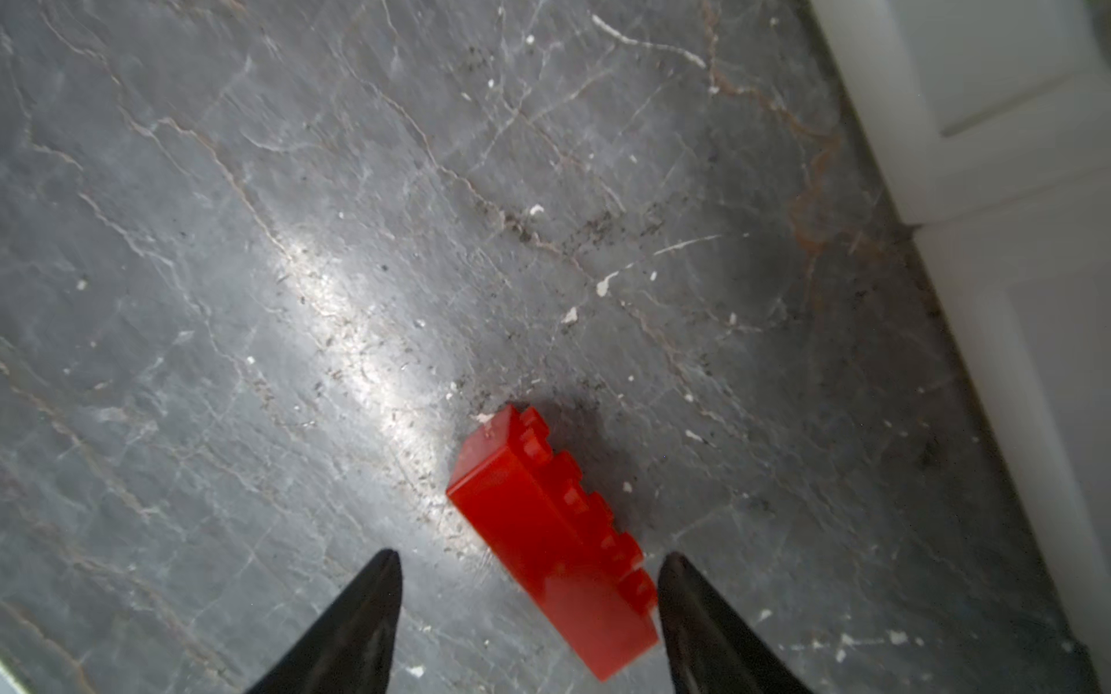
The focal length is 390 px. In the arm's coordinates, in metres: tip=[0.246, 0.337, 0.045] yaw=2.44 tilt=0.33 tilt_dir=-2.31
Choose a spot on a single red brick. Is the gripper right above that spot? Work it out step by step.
Single red brick: pixel (553, 541)
Where the gripper would land: (541, 569)
Error right in the image ≈ 0.003 m
Error up in the image ≈ 0.008 m
Image right, in the arm's axes = (cos(yaw), sin(yaw)) = (cos(2.44), sin(2.44)) = (-0.764, 0.645)
Image up, in the arm's axes = (-sin(yaw), cos(yaw)) = (-0.645, -0.764)
Move = error right · image right + error up · image up = 0.003 · (-0.764, 0.645) + 0.008 · (-0.645, -0.764) = (-0.007, -0.004) m
Goal = tip + move = (0.246, 0.337) + (-0.007, -0.004) = (0.239, 0.333) m
Distance to move = √((-0.007)² + (-0.004)²) = 0.008 m
Lined up (within 0.02 m)? 0.008 < 0.02, so yes
